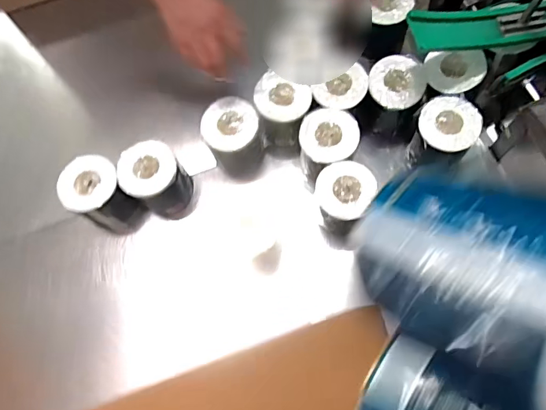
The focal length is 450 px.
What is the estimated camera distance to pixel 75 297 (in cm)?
78.3

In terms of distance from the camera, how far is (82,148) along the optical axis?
3.403 ft

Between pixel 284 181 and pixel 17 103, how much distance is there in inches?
22.60

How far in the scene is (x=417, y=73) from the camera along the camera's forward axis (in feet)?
2.339

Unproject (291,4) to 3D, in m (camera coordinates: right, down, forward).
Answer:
(0.032, -0.344, 0.765)

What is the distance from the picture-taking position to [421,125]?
69.6 cm

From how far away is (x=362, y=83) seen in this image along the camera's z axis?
716 mm

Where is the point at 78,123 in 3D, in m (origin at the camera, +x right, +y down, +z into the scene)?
(-0.445, -0.186, 1.020)

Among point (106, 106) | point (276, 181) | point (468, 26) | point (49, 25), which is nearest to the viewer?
point (468, 26)

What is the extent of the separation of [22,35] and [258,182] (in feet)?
1.889

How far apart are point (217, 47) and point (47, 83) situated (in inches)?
20.38

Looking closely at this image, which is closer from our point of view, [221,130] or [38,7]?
[221,130]

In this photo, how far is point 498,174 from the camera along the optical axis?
768 mm

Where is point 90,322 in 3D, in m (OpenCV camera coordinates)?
(-0.324, 0.208, 0.792)

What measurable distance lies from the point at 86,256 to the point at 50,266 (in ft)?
0.230

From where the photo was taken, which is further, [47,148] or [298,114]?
[47,148]

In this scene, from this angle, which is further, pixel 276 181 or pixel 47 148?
pixel 47 148

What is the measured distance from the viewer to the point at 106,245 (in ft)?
2.544

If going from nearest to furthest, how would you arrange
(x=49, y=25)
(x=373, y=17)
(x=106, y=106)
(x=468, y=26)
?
(x=468, y=26), (x=373, y=17), (x=49, y=25), (x=106, y=106)

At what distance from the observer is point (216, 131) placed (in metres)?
0.717

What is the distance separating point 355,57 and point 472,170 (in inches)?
11.26

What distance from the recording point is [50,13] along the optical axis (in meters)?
0.925

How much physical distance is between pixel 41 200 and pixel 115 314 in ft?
1.162
